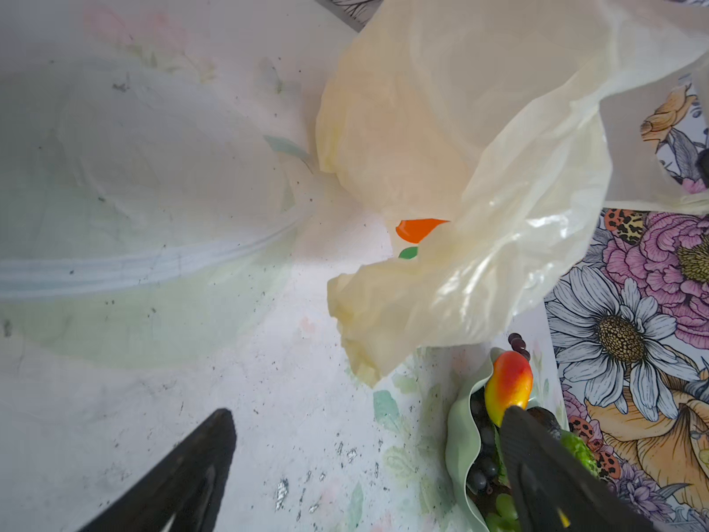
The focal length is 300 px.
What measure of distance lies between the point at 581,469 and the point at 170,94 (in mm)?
294

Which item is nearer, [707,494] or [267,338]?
[267,338]

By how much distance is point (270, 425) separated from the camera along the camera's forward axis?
9.25 inches

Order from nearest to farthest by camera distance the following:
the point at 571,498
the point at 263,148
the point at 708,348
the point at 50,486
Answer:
the point at 571,498 → the point at 50,486 → the point at 263,148 → the point at 708,348

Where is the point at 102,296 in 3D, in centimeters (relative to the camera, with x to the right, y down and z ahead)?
(-14.7, 1.7, 18.3)

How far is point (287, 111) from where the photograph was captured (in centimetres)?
29.4

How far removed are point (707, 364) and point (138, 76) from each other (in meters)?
0.997

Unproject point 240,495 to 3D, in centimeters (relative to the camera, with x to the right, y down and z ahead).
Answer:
(-7.7, 14.7, 21.4)

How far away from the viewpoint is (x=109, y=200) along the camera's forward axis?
0.192m

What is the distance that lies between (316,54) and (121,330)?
0.313 m

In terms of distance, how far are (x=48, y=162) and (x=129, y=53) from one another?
0.302 feet

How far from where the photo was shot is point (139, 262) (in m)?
0.197

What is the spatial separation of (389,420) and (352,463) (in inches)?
2.25

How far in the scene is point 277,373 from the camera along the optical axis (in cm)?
24.5

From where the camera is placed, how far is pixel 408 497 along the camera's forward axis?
1.038 ft

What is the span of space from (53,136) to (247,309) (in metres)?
0.147

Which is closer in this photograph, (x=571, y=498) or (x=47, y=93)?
(x=571, y=498)

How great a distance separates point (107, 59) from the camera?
0.666ft

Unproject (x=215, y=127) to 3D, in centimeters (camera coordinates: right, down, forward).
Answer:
(-11.1, -10.4, 24.4)

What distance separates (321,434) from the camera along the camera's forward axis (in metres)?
0.262

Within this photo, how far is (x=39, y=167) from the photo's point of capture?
17.4 centimetres

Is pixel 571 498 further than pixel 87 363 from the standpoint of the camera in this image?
No

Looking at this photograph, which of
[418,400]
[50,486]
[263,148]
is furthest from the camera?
[418,400]
